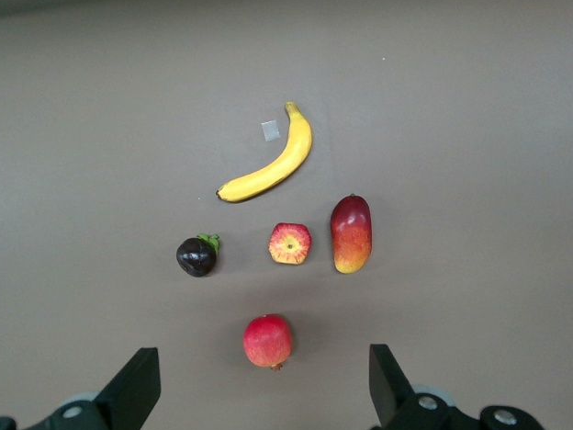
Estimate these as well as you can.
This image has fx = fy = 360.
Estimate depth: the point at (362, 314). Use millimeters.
595 mm
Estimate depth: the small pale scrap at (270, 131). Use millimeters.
580 mm
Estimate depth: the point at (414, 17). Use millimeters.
565 mm
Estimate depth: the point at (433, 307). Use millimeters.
591 mm
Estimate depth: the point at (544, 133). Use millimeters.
572 mm
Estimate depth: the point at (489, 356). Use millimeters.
595 mm
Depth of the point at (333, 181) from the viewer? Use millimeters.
583 mm
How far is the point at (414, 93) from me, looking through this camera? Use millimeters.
572 mm
